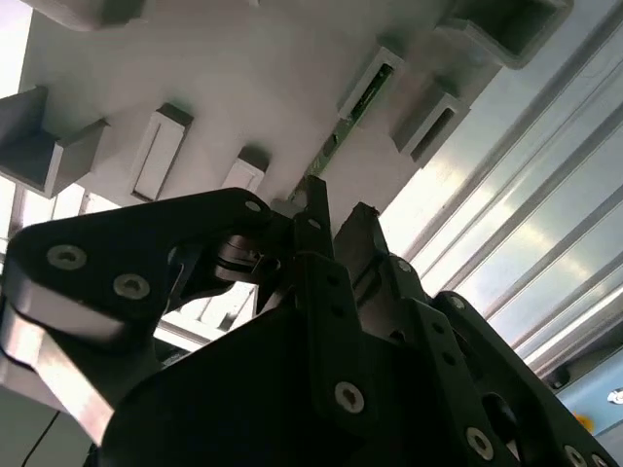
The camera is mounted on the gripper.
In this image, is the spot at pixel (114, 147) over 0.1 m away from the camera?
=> yes
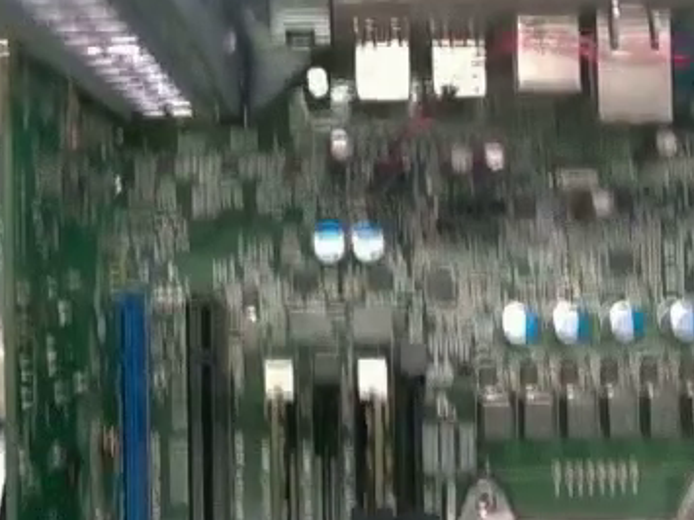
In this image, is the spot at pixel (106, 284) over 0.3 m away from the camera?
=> no
